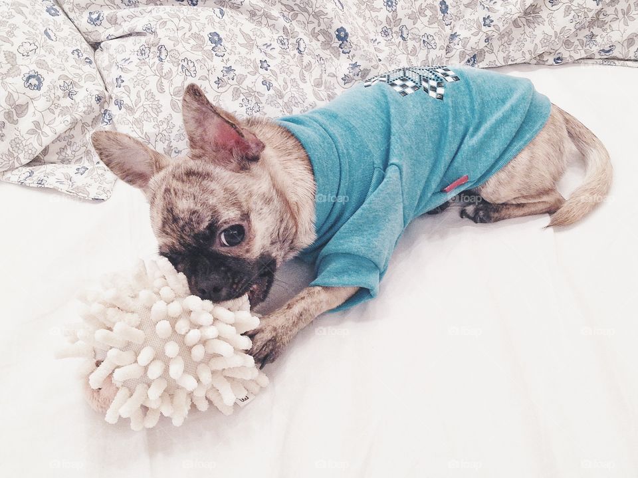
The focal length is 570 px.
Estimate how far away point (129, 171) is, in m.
0.43
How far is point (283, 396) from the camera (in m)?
0.39
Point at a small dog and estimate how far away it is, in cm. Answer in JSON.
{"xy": [287, 179], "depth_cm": 43.0}
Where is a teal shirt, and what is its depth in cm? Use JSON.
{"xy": [405, 159], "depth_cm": 44.7}
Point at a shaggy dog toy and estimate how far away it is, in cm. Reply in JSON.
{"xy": [163, 347], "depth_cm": 34.8}
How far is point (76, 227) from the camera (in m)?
0.50
